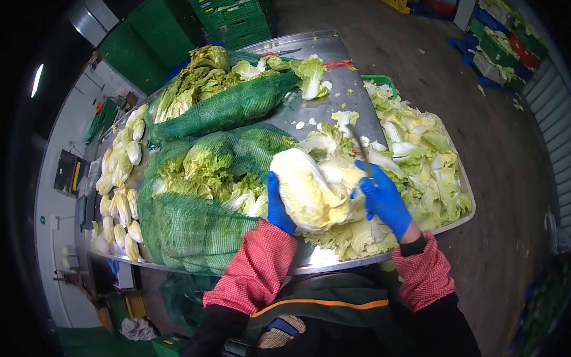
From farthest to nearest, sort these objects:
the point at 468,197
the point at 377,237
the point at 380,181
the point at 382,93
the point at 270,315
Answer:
the point at 382,93, the point at 468,197, the point at 377,237, the point at 380,181, the point at 270,315

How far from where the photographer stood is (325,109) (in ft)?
2.164

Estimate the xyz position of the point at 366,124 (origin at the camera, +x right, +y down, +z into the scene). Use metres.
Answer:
(0.278, -0.189, 0.599)

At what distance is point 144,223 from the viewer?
1.767 ft

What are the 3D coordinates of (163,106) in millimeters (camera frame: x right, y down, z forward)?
(-529, -313, 653)

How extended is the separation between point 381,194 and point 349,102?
48.1 cm

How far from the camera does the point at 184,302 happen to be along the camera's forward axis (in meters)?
1.128

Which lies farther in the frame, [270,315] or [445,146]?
[445,146]

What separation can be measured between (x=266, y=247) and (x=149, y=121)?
79.5 cm

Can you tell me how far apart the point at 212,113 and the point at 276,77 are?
28.1cm

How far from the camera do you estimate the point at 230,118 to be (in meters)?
0.658

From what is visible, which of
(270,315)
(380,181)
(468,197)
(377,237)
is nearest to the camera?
(270,315)

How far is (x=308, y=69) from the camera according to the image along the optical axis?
0.685m

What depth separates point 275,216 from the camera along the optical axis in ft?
1.178

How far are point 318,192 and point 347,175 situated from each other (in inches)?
9.15

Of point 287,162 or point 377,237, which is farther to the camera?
point 377,237

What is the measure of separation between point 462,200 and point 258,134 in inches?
35.06

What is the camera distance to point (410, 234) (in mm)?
259

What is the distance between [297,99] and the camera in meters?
0.717

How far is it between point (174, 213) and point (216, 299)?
0.842ft

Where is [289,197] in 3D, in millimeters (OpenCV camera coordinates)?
(6, 33, 340)

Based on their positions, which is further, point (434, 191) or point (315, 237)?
point (434, 191)

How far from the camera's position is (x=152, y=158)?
2.018 feet
